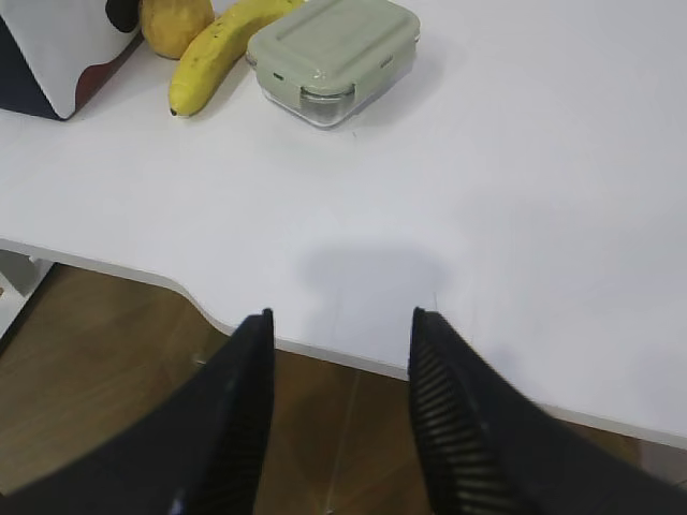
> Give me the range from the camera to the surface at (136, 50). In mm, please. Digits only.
505
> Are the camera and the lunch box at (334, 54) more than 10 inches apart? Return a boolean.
True
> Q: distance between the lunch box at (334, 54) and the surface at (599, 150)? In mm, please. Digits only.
240
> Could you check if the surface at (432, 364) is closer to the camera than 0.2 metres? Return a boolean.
True
